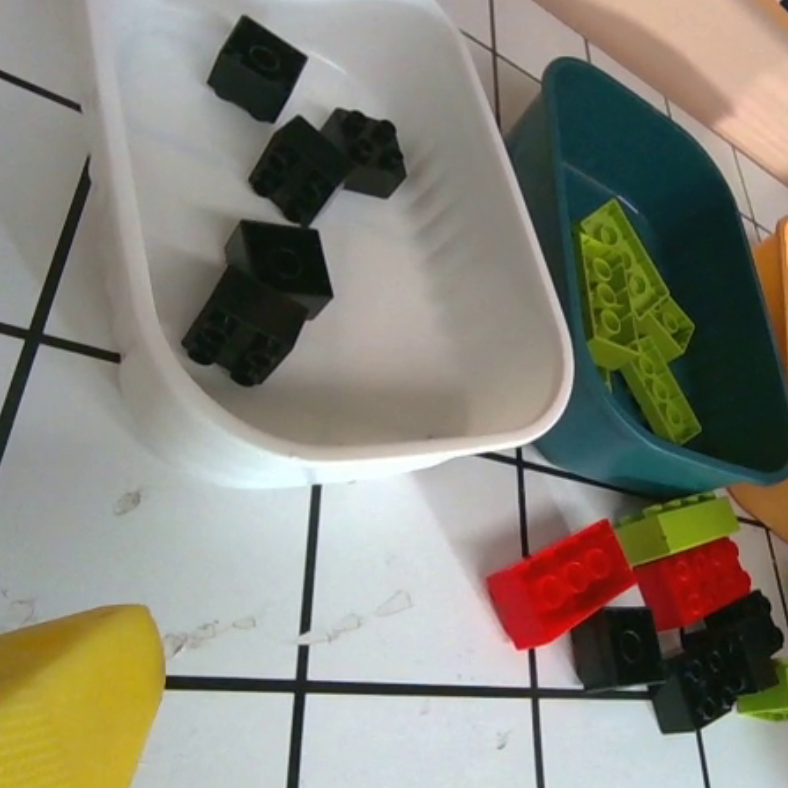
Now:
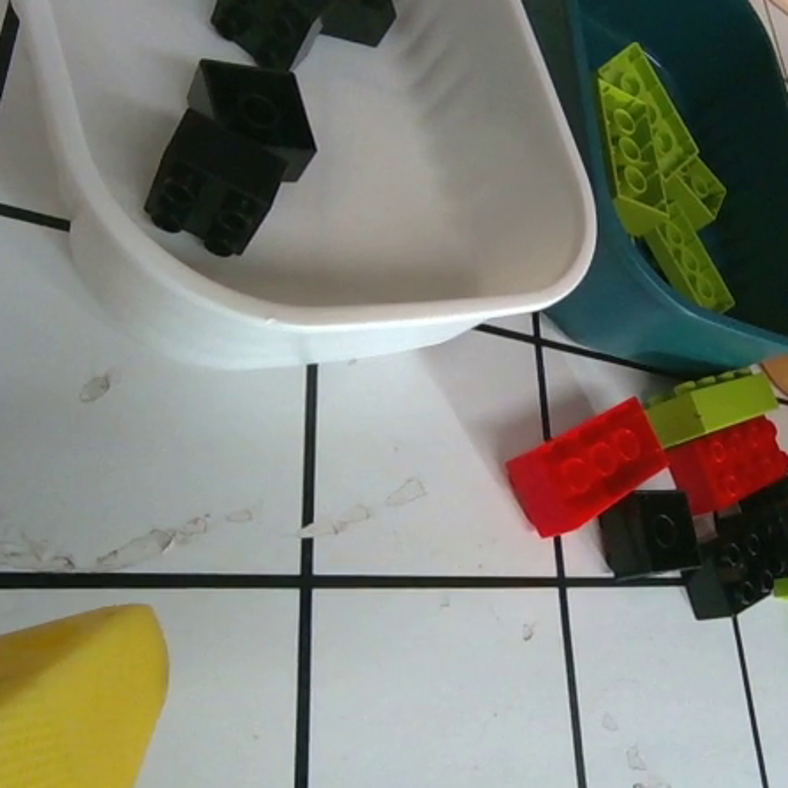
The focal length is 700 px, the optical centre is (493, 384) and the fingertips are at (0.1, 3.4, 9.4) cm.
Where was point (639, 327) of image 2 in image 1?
[610, 454]
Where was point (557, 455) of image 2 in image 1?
[534, 572]
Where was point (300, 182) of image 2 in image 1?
[316, 320]
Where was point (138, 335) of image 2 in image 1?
[170, 458]
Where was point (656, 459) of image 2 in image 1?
[625, 577]
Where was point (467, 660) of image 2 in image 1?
[444, 767]
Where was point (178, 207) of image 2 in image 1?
[213, 345]
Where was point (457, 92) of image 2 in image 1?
[456, 242]
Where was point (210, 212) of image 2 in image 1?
[240, 350]
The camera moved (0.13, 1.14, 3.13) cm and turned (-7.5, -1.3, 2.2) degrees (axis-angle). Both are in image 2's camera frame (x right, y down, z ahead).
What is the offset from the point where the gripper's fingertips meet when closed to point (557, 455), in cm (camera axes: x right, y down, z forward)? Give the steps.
Same point in image 1: (534, 572)
Lens distortion: small
Without the rotation = (534, 572) rotated by (7.5, 1.3, -2.2) degrees = (554, 475)
Parallax in y = 475 - 455 = 20 px
Pixels from centre = 475 - 384 = 91 px
Depth = (focal length * move down - pixels from centre * move ahead) / parallax = (700 * 1.14 - 91 * 3.13) / 20 = (798 - 284.83) / 20 = 513.17 / 20 = 25.7 cm
Right of the camera = (x - centre x) * depth / focal length = (557 - 493) * 25.7 / 700 = 2.3 cm
Down from the camera = (y - centre y) * depth / focal length = (455 - 384) * 25.7 / 700 = 2.6 cm
Offset = (right, down, depth) - fingertips = (2.3, 2.6, 25.7) - (0.1, 3.4, 9.4) = (2.2, -0.8, 16.3) cm
If I closed now, would that point be between the fingertips? no
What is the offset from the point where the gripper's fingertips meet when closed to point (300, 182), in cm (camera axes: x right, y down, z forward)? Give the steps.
Same point in image 1: (316, 320)
Lens distortion: small
Without the rotation = (316, 320) rotated by (7.5, 1.3, -2.2) degrees = (325, 233)
Parallax in y = 233 - 182 = 51 px
Pixels from centre = 233 - 384 = -151 px
Depth = (focal length * move down - pixels from centre * move ahead) / parallax = (700 * 1.14 - (-151) * 3.13) / 51 = (798 - (-472.63)) / 51 = 1270.63 / 51 = 24.9 cm
Right of the camera = (x - centre x) * depth / focal length = (300 - 493) * 24.9 / 700 = -6.9 cm
Down from the camera = (y - centre y) * depth / focal length = (182 - 384) * 24.9 / 700 = -7.2 cm
Offset = (right, down, depth) - fingertips = (-6.9, -7.2, 24.9) - (0.1, 3.4, 9.4) = (-7.0, -10.6, 15.5) cm
If I closed now, would that point be between the fingertips? no
